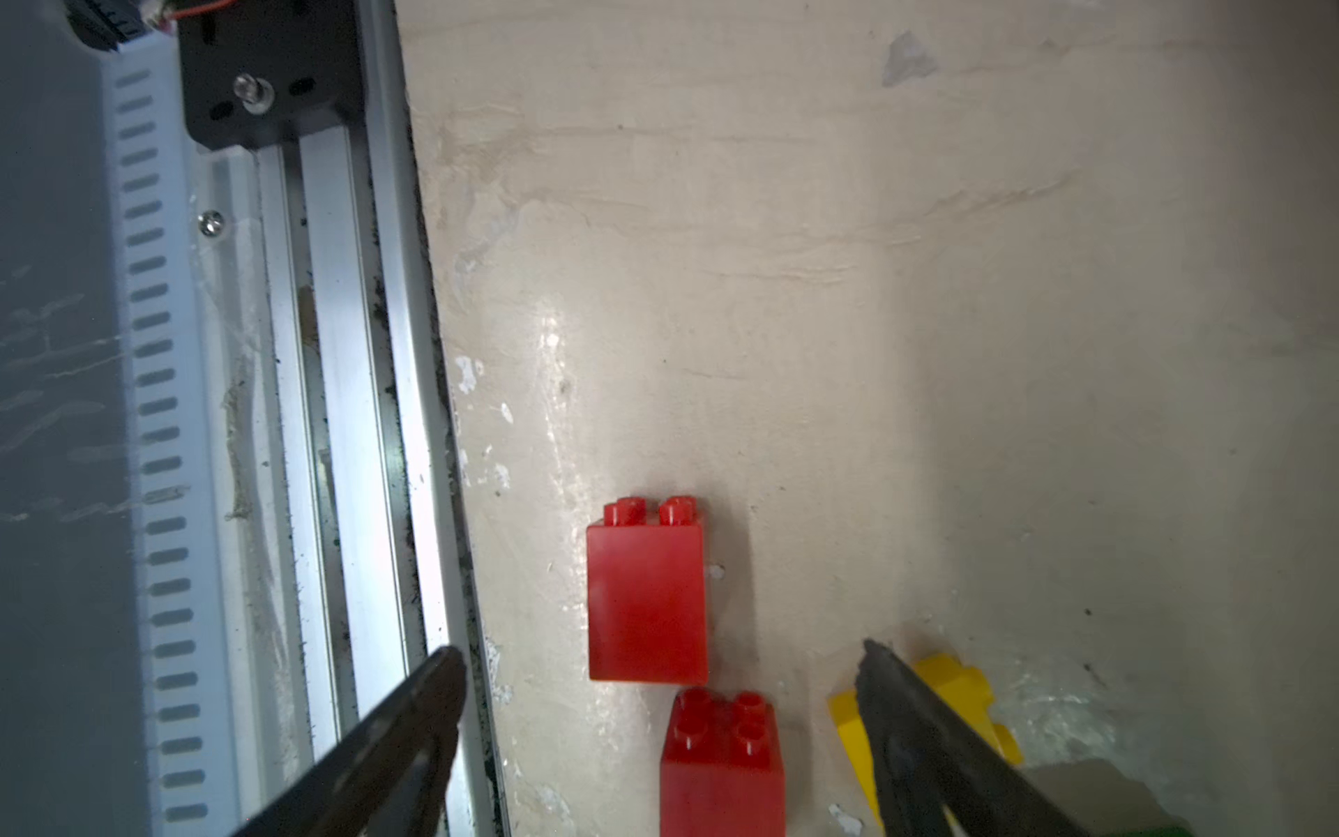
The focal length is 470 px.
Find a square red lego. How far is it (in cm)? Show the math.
Position in the image: (644, 556)
Edge pixels: (588, 592), (704, 590)
Size in the image = sqrt((704 - 588)**2 + (592 - 590)**2) = 116 px
Actual size ~ 3.3 cm
Depth = focal length * actual size / size in the image = 470 * 3.3 / 116 = 13.4 cm
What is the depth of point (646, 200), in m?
0.17
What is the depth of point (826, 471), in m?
0.15
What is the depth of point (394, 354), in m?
0.18
